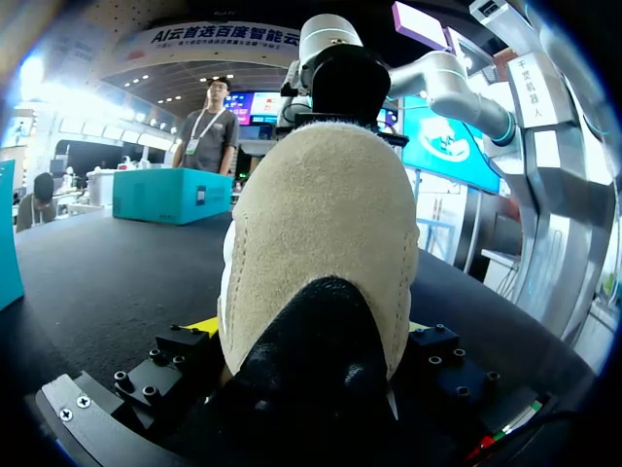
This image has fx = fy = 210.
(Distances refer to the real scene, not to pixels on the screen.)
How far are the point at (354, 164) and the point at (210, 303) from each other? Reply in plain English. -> The point at (354, 164) and the point at (210, 303) sit about 16.3cm from each other.
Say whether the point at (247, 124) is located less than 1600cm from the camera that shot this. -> Yes.
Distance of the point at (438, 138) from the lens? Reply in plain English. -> The range from the camera to the point at (438, 138) is 127.9cm.
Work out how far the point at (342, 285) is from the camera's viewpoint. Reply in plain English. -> The point at (342, 285) has a depth from the camera of 6.9cm.
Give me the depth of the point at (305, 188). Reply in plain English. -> The point at (305, 188) lies at roughly 7.7cm from the camera.
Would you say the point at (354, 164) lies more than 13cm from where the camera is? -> No.
